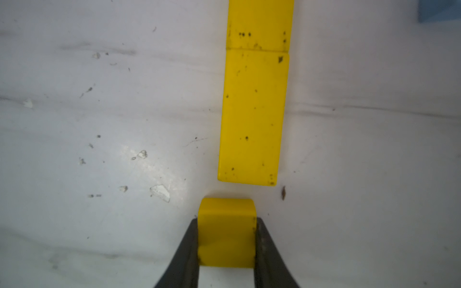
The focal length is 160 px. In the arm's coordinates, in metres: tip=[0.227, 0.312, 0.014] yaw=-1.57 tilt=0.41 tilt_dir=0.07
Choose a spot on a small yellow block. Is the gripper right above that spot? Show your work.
Small yellow block: at (257, 70)
Going straight down, the gripper lands at: (226, 230)
Error right in the picture ≈ 0.014 m
Error up in the picture ≈ 0.082 m
Picture right, in the arm's axes = (cos(yaw), sin(yaw)) = (cos(-1.57), sin(-1.57)) = (0.001, -1.000)
Picture up, in the arm's axes = (-sin(yaw), cos(yaw)) = (1.000, 0.001)
Move = error right · picture right + error up · picture up = 0.014 · (0.001, -1.000) + 0.082 · (1.000, 0.001) = (0.082, -0.014) m
New position = tip + move = (0.227, 0.312) + (0.082, -0.014) = (0.309, 0.298) m
Distance to move = √(0.082² + (-0.014)²) = 0.083 m
Lined up (within 0.02 m)? 0.083 ≥ 0.02, so no
